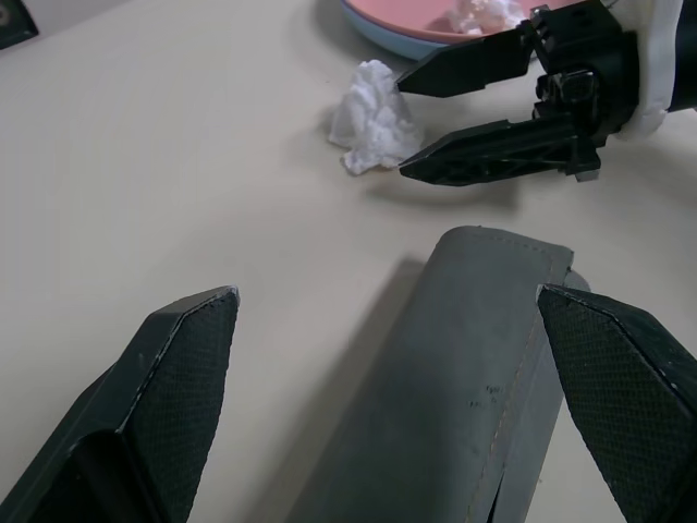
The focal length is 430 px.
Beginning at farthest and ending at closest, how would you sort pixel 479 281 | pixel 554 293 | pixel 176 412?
pixel 479 281, pixel 554 293, pixel 176 412

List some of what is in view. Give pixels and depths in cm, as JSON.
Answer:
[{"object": "light blue plate", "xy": [376, 28], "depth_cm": 28.5}, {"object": "case", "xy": [478, 382], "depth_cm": 12.6}]

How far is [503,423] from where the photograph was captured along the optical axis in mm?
120

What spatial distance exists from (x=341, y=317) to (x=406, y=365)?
2.03 inches

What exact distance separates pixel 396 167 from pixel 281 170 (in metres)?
0.063

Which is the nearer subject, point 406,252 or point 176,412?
point 176,412

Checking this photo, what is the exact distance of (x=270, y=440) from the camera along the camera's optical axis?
14.8cm

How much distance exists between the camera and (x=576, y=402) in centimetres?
8.5

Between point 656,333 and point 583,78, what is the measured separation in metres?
0.142

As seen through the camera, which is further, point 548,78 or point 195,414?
point 548,78

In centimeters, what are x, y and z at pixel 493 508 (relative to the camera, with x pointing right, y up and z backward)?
(3.8, -6.4, -11.1)

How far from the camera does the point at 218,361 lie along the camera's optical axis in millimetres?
89

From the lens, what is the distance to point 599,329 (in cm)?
7.7

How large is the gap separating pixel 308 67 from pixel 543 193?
0.595 ft

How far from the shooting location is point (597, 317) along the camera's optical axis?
0.078 meters

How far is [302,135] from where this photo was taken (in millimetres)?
253

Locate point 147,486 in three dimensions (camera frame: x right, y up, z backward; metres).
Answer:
(-0.029, -0.032, -0.060)

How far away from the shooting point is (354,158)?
23.5 cm
